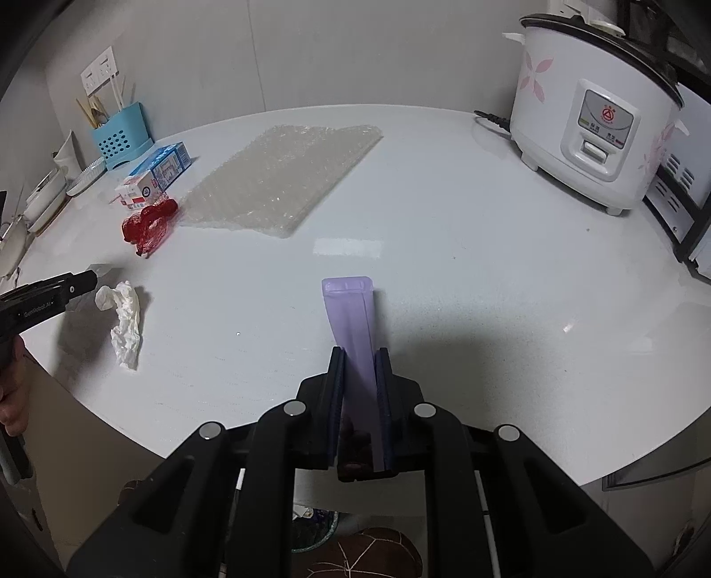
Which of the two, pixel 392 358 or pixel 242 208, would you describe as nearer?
pixel 392 358

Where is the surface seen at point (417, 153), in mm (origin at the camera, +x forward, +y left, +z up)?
(287, -65, 159)

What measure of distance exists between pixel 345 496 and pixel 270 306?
12.2cm

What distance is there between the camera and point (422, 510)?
3.87 inches

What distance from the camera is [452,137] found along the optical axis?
1.059 ft

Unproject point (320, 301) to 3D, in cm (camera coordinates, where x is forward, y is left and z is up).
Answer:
(17.1, 2.6, -0.8)

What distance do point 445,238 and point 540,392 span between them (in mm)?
131

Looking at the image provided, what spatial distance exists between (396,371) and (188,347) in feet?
0.44

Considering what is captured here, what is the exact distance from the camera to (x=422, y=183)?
0.25 m

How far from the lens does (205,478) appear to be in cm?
4.3

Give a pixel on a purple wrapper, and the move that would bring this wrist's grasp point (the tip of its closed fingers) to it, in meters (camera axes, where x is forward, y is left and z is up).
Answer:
[351,320], offset (0.010, 0.006, 0.021)

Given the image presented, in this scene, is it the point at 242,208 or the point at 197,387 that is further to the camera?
the point at 242,208

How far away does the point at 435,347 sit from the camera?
5.91 inches

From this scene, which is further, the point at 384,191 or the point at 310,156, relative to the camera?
the point at 310,156

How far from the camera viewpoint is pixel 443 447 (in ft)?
0.19

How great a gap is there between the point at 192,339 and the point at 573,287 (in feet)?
0.93

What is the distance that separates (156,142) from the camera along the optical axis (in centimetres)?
45.5

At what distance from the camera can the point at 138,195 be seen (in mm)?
245
